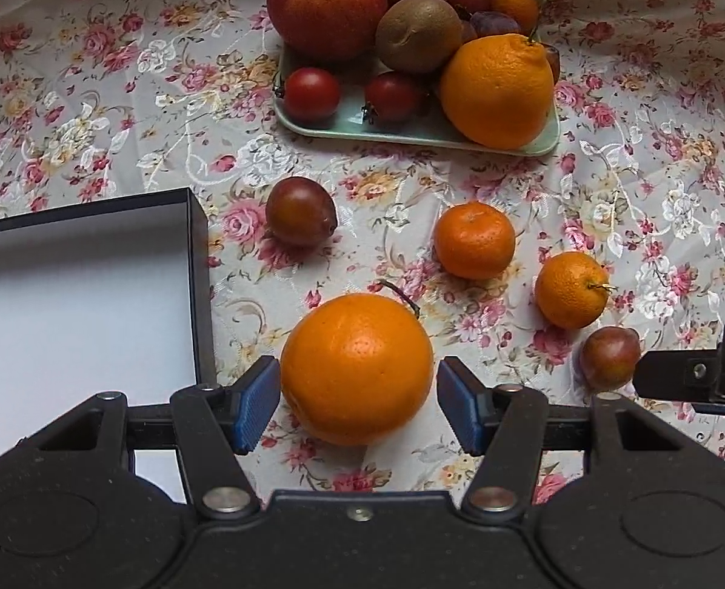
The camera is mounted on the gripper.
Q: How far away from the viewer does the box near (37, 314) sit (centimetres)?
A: Close to 21.6 centimetres.
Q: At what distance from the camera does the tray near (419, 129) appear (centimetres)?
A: That's 25.9 centimetres.
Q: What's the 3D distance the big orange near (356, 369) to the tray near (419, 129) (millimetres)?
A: About 159 millimetres, straight-line.
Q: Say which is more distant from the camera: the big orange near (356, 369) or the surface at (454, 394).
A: The big orange near (356, 369) is further.
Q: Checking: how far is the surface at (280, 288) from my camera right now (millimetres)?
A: About 236 millimetres from the camera.
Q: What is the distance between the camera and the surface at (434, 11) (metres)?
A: That's 0.205 metres.
